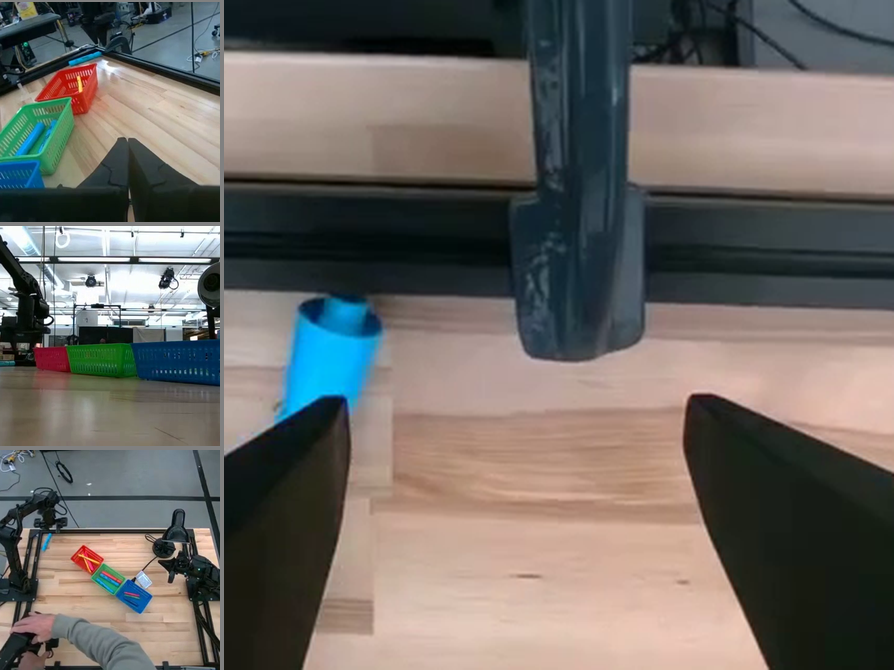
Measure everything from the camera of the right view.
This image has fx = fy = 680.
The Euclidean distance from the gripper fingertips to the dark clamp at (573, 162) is 44 mm.
